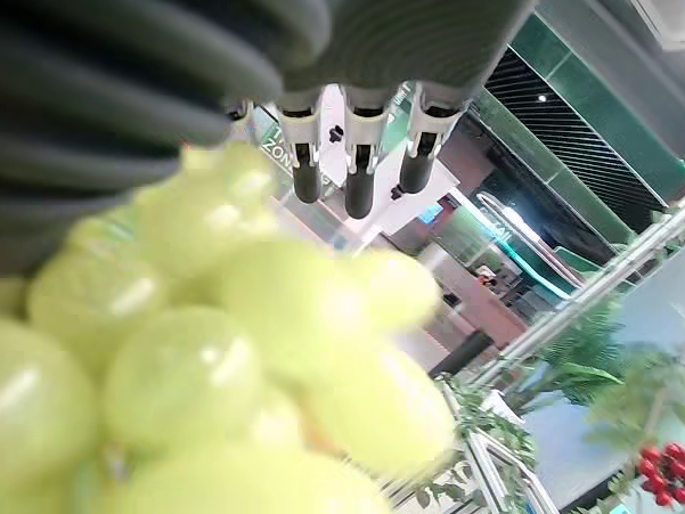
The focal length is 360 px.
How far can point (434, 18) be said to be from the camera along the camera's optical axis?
0.232 ft

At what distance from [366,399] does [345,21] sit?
2.72 inches

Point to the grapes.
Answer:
(198, 385)

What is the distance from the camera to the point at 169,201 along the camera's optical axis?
0.222 feet

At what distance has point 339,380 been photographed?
0.064 meters

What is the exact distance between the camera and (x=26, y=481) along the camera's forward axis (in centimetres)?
4.8

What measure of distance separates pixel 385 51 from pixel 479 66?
0.074 feet

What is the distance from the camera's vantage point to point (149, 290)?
6.2cm

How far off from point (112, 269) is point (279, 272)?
2.9 centimetres

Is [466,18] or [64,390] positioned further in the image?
[466,18]

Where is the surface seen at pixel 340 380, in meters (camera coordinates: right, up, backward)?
(0.000, -0.022, -0.064)

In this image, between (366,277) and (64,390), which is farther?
(366,277)

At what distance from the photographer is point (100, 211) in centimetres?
6.2

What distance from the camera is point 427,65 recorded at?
8.2 cm

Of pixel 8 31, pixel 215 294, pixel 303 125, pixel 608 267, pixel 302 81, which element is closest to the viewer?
pixel 8 31

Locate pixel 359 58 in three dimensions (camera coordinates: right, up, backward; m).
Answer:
(0.003, 0.041, -0.078)

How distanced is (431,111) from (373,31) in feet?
0.169

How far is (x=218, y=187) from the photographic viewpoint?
0.072 metres
